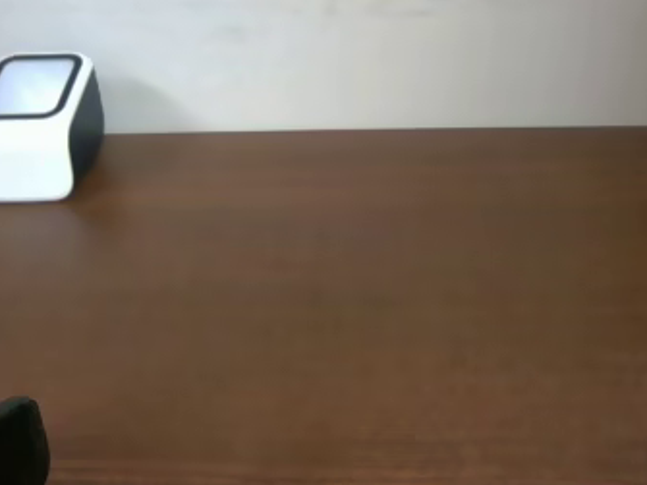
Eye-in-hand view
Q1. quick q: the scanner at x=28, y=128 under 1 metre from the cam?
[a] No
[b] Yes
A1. [b]

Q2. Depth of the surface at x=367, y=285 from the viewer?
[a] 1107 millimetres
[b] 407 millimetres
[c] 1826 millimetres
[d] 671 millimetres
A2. [b]

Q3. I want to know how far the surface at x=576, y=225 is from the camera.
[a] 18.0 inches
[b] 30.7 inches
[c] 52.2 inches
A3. [a]

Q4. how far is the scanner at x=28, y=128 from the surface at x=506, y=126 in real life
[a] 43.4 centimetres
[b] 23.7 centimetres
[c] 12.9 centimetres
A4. [a]

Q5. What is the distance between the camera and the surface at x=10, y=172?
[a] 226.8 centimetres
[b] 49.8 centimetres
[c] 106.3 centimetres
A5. [b]

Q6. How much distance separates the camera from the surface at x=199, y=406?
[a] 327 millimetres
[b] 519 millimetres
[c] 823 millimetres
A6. [a]

